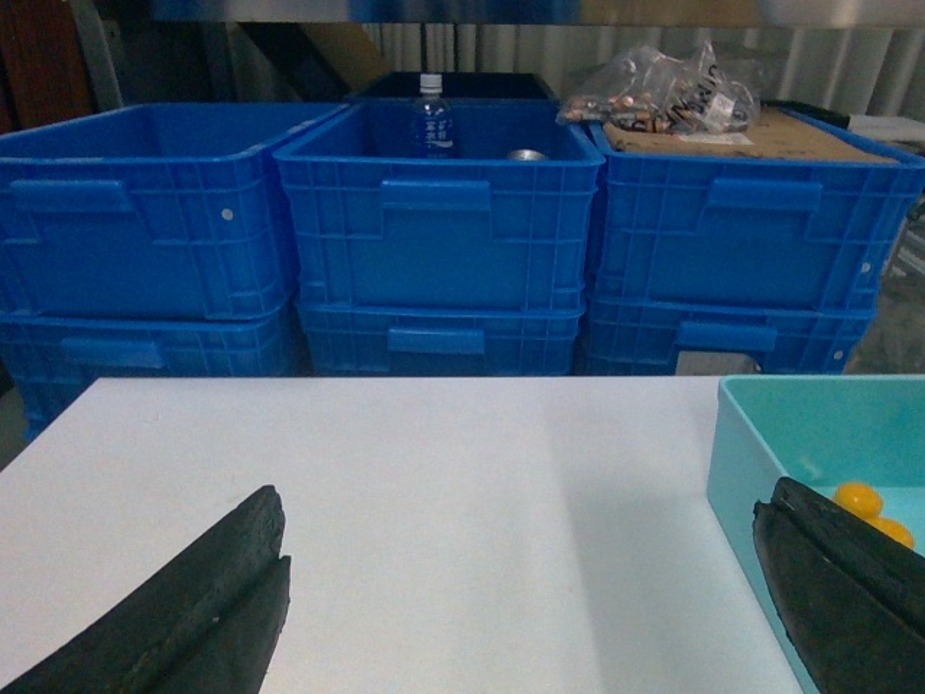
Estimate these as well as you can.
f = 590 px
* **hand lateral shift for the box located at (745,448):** 0.163 metres right.
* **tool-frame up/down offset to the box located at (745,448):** 0.167 metres down.
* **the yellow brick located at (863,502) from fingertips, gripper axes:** 0.235 metres right, 0.192 metres down, 0.193 metres forward.
